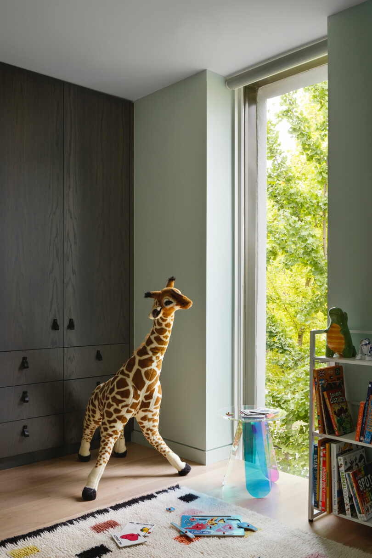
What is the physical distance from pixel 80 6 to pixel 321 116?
1445 mm

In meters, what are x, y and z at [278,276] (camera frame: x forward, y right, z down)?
(3.10, 0.59, -0.01)

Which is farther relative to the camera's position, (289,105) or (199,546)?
(289,105)

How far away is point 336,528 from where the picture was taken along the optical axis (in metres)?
2.17

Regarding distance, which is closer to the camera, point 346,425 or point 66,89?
point 346,425

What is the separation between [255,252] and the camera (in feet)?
10.5

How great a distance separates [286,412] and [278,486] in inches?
20.2

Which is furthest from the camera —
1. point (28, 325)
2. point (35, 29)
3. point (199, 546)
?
point (28, 325)

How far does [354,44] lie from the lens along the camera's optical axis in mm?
2354

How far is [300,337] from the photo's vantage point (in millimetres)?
2959

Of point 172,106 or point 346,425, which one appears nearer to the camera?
point 346,425

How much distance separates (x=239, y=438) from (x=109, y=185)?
1.91 meters

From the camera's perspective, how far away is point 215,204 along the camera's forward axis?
311cm

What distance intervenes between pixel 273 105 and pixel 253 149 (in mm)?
301

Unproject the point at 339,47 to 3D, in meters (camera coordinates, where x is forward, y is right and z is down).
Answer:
(2.41, 0.76, -1.14)

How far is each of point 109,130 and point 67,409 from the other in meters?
1.94

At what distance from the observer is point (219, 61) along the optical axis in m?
2.95

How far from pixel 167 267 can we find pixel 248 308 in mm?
604

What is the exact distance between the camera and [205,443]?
119 inches

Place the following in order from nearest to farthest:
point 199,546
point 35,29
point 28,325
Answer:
point 199,546
point 35,29
point 28,325

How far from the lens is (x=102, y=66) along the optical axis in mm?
3000

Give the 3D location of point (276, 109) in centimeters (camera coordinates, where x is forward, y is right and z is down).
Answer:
(312, 58, -108)

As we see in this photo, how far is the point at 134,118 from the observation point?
3.60 metres
